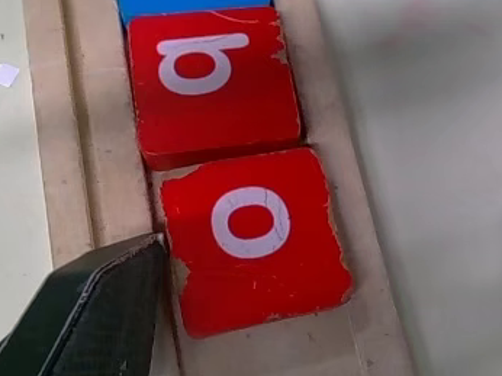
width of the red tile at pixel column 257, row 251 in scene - 30 mm
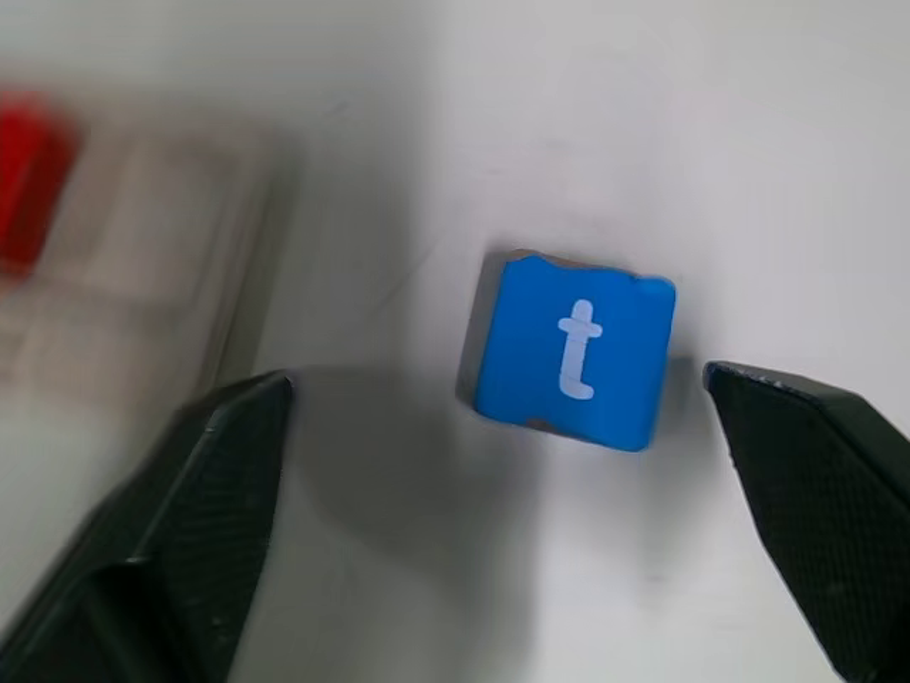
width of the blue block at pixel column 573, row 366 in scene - 33 mm
